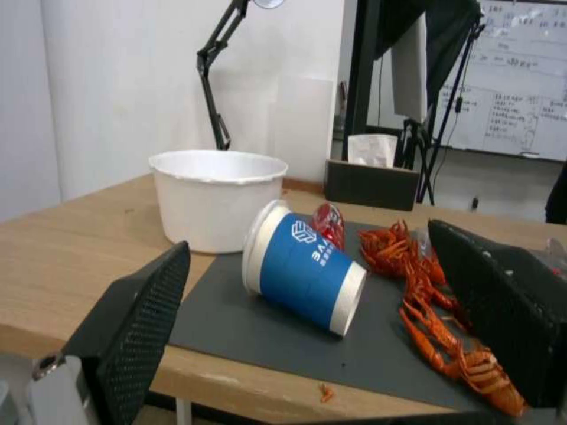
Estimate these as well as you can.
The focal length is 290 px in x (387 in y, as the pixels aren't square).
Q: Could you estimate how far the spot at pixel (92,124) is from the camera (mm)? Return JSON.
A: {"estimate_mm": 943}
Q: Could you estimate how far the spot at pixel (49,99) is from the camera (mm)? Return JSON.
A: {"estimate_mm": 912}
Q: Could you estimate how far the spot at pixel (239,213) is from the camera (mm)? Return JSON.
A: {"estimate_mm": 414}
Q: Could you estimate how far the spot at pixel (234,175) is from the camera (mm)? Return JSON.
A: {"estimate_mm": 587}
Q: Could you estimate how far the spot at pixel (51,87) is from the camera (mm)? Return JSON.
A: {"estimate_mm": 938}
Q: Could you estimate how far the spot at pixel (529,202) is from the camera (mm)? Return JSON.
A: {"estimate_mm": 2684}
